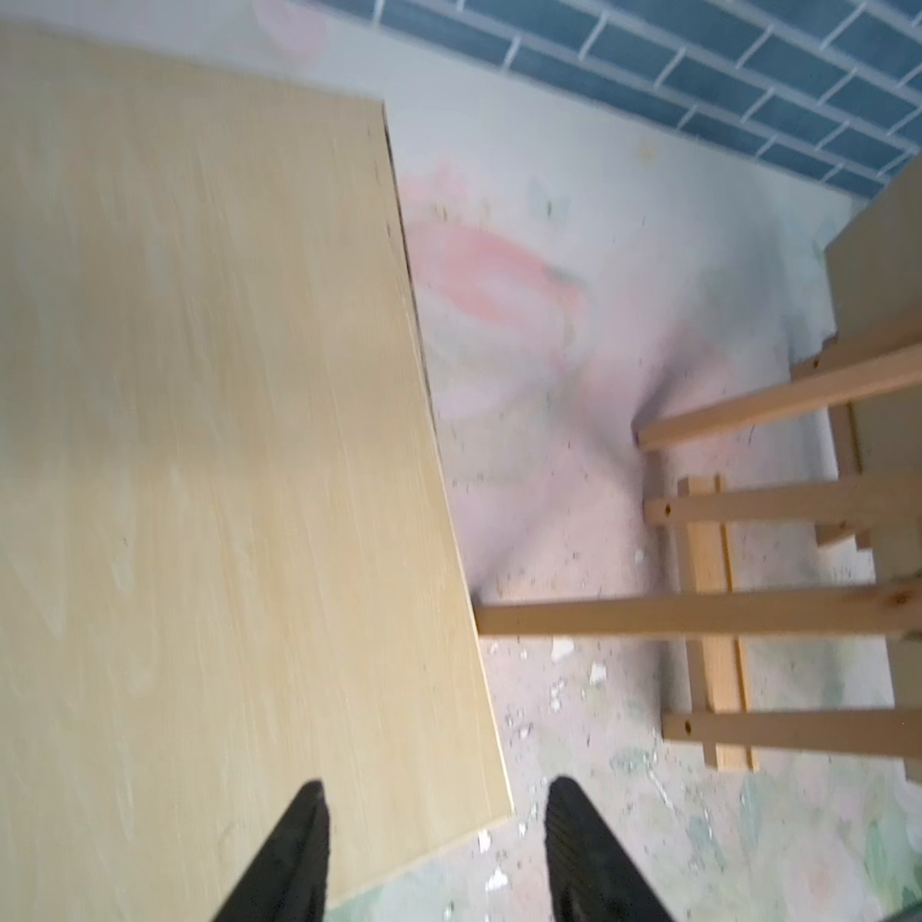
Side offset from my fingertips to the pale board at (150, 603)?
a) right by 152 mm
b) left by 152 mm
b)
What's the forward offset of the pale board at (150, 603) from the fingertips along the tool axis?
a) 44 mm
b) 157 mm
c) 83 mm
b)
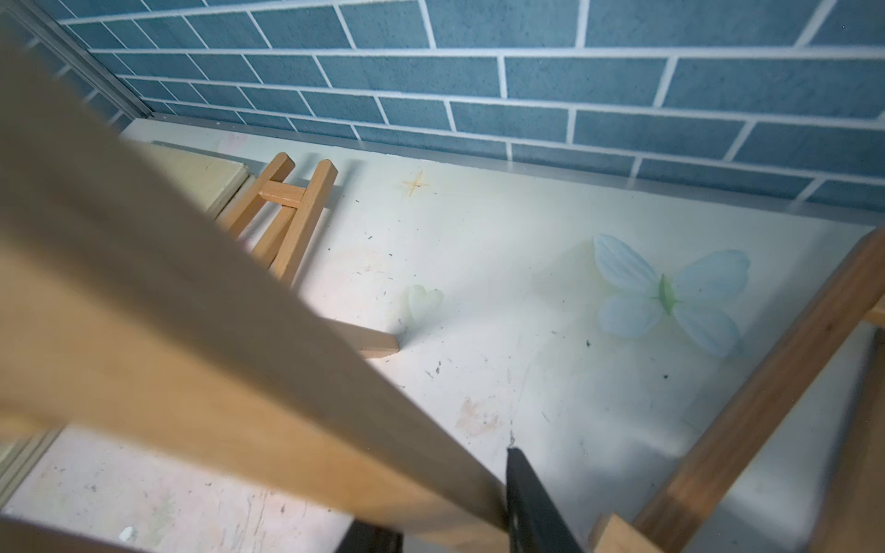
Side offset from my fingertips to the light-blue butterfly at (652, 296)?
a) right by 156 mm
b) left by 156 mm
a)
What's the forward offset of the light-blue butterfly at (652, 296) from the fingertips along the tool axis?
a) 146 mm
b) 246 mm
a)
